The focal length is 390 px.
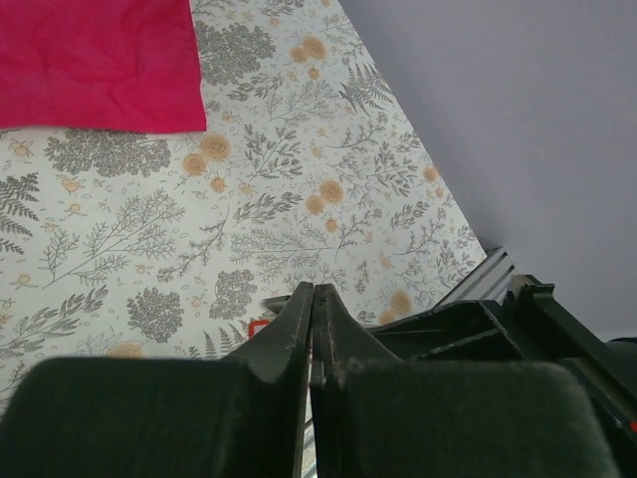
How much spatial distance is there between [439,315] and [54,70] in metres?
0.49

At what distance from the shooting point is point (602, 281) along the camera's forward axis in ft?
2.17

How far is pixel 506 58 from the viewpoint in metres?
0.61

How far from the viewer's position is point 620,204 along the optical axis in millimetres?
590

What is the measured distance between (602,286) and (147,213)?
0.73 m

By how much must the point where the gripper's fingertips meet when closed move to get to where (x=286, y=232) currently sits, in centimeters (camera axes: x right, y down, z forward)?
(-4.4, -3.5, 38.9)

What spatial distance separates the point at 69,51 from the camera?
443 mm

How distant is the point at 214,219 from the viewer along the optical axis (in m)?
0.49

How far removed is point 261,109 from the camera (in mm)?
573

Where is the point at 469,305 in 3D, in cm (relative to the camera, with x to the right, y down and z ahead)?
(7.2, 2.9, 18.6)

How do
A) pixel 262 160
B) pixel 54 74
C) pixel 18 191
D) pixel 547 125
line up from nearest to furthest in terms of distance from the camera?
1. pixel 18 191
2. pixel 54 74
3. pixel 262 160
4. pixel 547 125

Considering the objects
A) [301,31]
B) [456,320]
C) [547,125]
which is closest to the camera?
[456,320]

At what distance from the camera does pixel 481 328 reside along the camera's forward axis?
18.0cm

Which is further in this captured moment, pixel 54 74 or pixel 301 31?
pixel 301 31

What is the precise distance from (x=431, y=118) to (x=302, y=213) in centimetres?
36.6

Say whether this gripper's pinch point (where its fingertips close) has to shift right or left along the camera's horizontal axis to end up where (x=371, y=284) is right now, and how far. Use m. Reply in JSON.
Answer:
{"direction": "right", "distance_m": 0.080}

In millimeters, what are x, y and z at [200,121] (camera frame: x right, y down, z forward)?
(-158, -161, 507)

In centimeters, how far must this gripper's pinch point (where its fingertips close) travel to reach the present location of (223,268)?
35.3

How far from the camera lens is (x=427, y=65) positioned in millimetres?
706

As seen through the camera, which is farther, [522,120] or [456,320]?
[522,120]

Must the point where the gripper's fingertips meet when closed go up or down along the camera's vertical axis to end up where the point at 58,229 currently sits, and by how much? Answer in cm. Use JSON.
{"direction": "up", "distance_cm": 3.4}

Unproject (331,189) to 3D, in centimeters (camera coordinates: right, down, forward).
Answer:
(1.7, -8.4, 59.6)

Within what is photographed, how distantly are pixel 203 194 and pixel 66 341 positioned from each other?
222 millimetres

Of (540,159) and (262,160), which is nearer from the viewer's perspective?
(262,160)

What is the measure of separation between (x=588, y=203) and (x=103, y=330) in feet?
2.35

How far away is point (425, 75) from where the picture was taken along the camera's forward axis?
717 millimetres

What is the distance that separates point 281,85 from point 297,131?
0.08m
